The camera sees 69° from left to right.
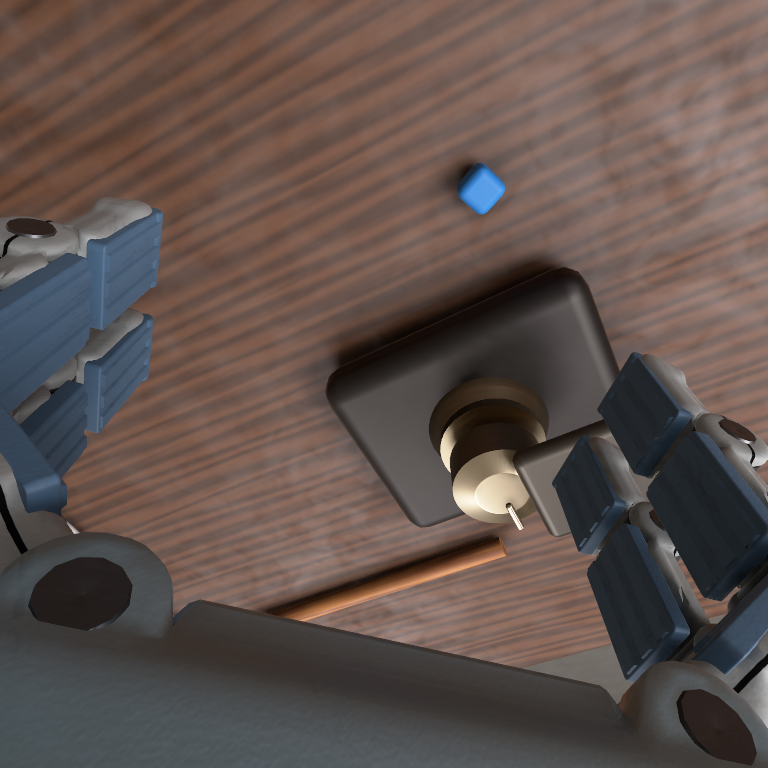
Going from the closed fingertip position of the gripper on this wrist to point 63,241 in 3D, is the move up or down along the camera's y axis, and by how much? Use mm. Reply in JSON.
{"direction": "up", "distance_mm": 20}

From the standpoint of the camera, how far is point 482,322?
407 mm

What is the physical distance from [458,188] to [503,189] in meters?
0.030

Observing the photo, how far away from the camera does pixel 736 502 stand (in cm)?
10.0

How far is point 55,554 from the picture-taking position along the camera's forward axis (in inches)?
1.99

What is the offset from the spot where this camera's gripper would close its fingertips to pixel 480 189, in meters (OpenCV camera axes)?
(0.065, -0.125, 0.223)

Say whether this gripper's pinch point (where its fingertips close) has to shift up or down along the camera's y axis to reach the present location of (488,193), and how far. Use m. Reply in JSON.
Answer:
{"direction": "up", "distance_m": 0.122}

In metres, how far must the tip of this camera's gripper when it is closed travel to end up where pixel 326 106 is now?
0.288

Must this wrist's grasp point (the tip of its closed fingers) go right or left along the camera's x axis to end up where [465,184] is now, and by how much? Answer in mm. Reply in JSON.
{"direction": "right", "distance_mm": 55}

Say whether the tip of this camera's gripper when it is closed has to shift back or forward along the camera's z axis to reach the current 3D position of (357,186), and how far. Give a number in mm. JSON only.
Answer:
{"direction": "forward", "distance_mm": 248}

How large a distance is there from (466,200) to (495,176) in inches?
0.94

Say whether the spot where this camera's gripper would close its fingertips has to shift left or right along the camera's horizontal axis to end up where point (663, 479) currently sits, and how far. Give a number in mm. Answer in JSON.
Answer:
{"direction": "right", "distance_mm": 61}

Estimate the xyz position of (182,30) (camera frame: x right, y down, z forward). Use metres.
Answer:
(-0.127, -0.222, 0.351)

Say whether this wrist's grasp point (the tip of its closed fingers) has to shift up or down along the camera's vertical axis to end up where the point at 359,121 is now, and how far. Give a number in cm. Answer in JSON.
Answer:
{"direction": "up", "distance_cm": 17.1}

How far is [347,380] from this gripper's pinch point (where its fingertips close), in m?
0.291

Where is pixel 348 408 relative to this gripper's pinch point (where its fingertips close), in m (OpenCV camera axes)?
(-0.028, 0.025, 0.294)

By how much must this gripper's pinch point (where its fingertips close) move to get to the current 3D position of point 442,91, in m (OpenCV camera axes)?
(0.038, -0.186, 0.215)

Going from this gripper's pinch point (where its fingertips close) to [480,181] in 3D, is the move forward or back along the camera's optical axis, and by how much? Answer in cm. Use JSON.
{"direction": "forward", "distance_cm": 22.1}

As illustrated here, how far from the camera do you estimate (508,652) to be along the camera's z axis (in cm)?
67.8

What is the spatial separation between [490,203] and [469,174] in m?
0.024
